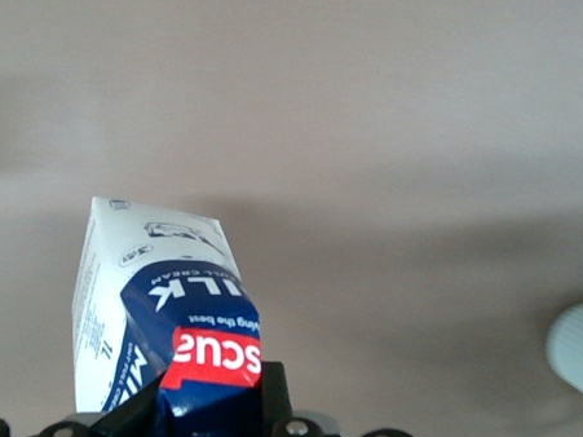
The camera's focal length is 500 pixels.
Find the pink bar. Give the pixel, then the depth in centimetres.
not in frame
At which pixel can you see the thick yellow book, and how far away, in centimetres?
not in this picture
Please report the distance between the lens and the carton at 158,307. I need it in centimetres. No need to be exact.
16
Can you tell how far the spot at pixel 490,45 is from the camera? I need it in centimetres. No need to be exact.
41
